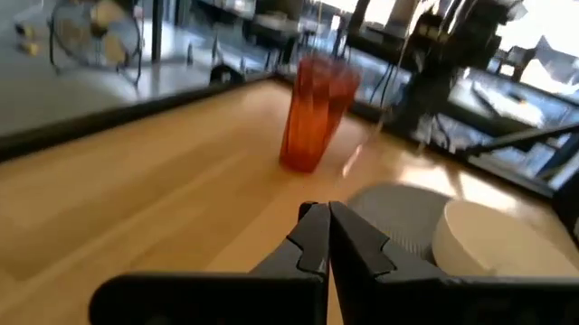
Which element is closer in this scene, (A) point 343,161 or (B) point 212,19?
(A) point 343,161

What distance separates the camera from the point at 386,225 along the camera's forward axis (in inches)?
16.08

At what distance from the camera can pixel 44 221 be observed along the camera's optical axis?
0.886ft

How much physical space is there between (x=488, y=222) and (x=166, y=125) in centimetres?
50.2

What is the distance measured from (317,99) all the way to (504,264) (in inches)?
13.29

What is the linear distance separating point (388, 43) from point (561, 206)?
718 millimetres

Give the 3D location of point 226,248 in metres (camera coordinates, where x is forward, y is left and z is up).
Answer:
(0.303, 0.068, -0.087)

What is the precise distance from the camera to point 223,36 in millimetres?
3506

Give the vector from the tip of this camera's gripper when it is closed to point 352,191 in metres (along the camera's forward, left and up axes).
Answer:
(0.351, -0.084, -0.023)

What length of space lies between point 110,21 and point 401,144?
3295 mm

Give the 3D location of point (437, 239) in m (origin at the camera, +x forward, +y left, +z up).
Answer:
(0.365, -0.182, -0.094)

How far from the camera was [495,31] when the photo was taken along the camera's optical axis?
1.364ft

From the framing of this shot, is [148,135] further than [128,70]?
No

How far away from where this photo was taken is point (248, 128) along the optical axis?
0.538m

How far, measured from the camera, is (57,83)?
2.440 meters

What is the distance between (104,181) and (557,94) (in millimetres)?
3406

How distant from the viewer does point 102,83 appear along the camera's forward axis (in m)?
2.658

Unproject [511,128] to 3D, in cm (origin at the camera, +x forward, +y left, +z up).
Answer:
(85.1, -64.5, 10.7)

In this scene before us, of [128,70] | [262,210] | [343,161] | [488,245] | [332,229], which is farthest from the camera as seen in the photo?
[128,70]

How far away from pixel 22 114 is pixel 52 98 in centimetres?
28.8

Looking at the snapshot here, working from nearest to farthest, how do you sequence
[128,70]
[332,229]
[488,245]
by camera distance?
1. [332,229]
2. [488,245]
3. [128,70]

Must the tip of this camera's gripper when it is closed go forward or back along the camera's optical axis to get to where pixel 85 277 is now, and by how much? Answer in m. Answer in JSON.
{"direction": "forward", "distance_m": 0.130}

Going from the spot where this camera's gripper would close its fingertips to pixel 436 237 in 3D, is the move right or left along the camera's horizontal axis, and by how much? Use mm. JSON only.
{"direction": "right", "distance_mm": 173}

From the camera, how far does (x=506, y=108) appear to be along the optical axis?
0.987m

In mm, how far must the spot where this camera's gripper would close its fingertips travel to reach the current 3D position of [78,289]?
232

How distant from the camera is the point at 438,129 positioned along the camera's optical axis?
781 mm
